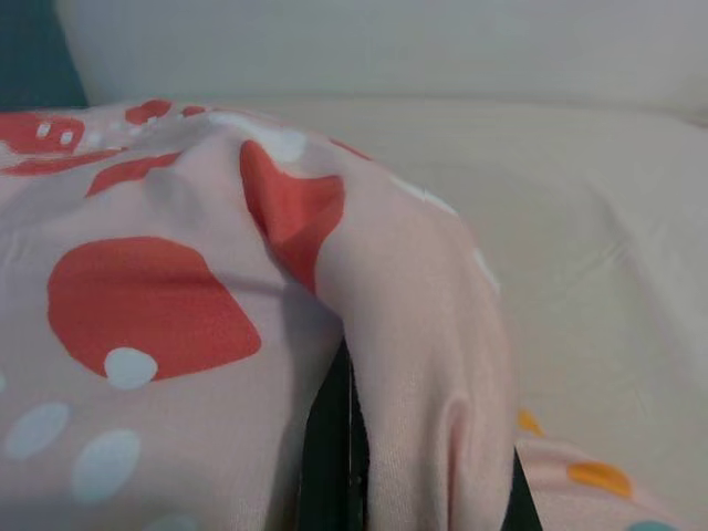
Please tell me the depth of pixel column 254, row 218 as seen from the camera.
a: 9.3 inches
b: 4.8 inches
b
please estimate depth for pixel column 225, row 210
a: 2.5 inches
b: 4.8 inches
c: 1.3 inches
b
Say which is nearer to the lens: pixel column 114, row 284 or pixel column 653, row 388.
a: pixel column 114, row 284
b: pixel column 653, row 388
a
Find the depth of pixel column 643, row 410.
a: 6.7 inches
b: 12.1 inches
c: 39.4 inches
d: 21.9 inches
b
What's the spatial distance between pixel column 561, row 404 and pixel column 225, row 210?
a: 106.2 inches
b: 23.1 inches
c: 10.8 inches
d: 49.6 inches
c
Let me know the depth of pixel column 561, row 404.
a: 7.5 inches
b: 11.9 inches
b
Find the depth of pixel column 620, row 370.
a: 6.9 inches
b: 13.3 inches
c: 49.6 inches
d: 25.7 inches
b
